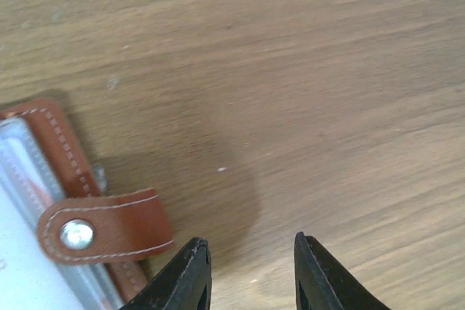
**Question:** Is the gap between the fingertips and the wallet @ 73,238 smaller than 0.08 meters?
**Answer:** Yes.

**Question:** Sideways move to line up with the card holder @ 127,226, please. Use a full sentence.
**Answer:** Measured left/right from the fingertips, the card holder @ 127,226 sits 4.0 centimeters to the left.

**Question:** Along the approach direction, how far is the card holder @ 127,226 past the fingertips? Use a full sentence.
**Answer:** Moving straight along its axis, the tool tip reaches the level of the card holder @ 127,226 after 0.6 centimeters.

